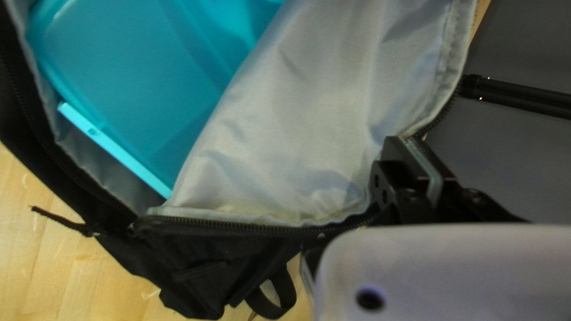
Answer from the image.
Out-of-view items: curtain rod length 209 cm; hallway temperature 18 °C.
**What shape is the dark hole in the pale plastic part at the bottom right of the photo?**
round

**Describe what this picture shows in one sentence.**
An open black bag with a grey lining and a turquoise plastic container inside lies on a light wooden surface, with part of a gripper visible at the lower right.

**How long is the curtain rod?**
209 cm

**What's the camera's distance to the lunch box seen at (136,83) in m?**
~0.177 m.

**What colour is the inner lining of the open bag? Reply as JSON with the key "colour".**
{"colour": "grey"}

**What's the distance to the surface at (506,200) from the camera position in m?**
~0.595 m.

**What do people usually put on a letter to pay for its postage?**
a stamp

